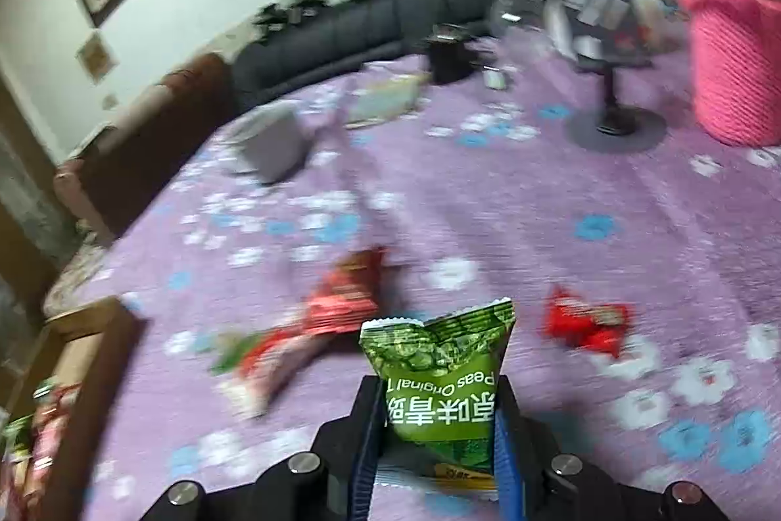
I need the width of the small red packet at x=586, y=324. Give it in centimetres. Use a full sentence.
A grasp on the small red packet at x=586, y=324 requires a jaw opening of about 2.0 cm.
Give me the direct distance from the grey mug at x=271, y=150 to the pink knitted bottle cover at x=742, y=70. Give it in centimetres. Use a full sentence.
The segment joining the grey mug at x=271, y=150 and the pink knitted bottle cover at x=742, y=70 has a length of 40.3 cm.
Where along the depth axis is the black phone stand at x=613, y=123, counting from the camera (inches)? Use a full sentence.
The distance between the lens and the black phone stand at x=613, y=123 is 10.4 in.
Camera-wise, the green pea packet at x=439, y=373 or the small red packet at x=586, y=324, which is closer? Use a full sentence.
In the depth comparison of the green pea packet at x=439, y=373 and the small red packet at x=586, y=324, the closer one is the green pea packet.
